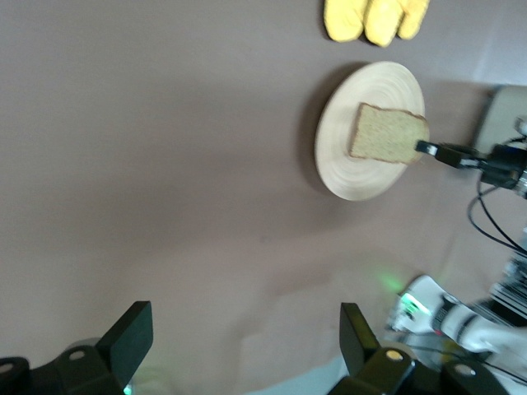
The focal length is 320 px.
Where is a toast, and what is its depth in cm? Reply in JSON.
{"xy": [388, 135], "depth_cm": 71.0}
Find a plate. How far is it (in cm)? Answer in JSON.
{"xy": [349, 168], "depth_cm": 72.2}
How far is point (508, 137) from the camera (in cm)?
85.5
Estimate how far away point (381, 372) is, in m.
0.10
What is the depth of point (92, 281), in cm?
55.6
